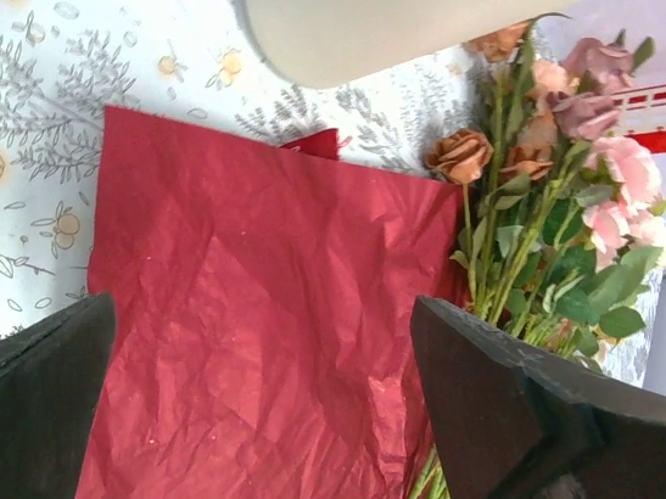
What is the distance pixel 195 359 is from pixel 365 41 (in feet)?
0.61

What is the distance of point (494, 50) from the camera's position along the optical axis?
17.85 inches

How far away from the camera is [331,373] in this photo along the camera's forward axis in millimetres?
354

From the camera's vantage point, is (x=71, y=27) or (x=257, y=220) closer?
(x=71, y=27)

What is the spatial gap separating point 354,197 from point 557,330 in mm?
259

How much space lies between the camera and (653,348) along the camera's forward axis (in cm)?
93.2

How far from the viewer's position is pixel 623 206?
0.47m

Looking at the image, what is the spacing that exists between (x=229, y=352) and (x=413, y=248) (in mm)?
186

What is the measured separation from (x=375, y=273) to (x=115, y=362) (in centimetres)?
20.6

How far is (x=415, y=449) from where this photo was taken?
425 millimetres

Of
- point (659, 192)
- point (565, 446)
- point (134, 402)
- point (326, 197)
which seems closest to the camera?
point (565, 446)

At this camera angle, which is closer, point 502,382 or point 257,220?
point 502,382

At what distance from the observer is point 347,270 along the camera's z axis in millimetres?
362

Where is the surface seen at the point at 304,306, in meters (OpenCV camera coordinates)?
(-0.018, 0.035, 0.329)

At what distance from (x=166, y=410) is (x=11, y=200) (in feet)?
0.42

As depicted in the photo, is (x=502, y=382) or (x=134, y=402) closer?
(x=502, y=382)

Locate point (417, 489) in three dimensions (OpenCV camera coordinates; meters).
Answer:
(0.063, 0.184, 0.410)

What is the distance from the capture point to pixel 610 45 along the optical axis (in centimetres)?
46.5

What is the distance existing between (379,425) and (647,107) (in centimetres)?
44.0

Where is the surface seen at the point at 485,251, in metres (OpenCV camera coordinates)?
(0.123, 0.001, 0.446)

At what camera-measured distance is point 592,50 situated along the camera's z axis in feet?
1.53

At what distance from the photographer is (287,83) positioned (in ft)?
1.06

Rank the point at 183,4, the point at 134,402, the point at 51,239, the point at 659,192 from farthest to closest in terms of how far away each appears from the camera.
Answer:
the point at 659,192
the point at 183,4
the point at 134,402
the point at 51,239
